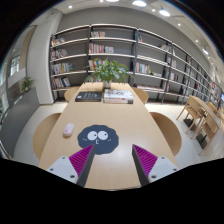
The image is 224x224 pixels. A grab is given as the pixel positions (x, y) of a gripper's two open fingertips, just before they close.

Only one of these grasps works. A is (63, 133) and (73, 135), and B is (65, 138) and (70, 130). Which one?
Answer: A

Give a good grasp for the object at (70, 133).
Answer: [[62, 133], [75, 130]]

